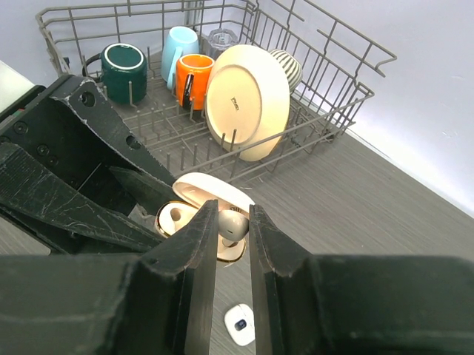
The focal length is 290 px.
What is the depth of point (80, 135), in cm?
16.1
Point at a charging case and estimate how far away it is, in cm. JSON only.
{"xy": [196, 188], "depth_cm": 16.0}
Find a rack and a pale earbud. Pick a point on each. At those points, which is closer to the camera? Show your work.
Rack: at (333, 52), depth ~ 68.1 cm
Pale earbud: at (232, 222), depth ~ 15.3 cm
Comparison: 15.3 < 68.1
Closer to the camera: pale earbud
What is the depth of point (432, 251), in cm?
59.3
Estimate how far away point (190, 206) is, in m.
0.168
